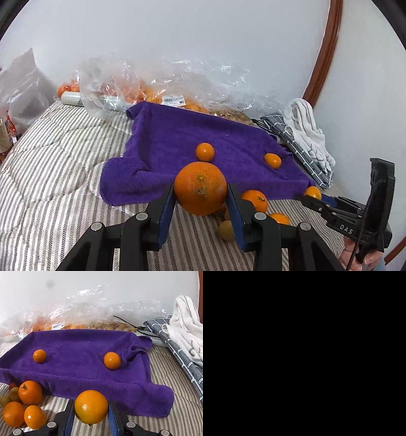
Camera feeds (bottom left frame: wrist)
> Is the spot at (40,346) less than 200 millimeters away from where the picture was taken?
No
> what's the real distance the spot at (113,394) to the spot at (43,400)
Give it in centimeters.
11.5
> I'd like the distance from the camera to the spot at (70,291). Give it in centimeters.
42.8
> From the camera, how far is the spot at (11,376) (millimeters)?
170
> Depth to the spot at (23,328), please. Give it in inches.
15.1
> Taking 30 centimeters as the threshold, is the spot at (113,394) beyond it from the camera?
No
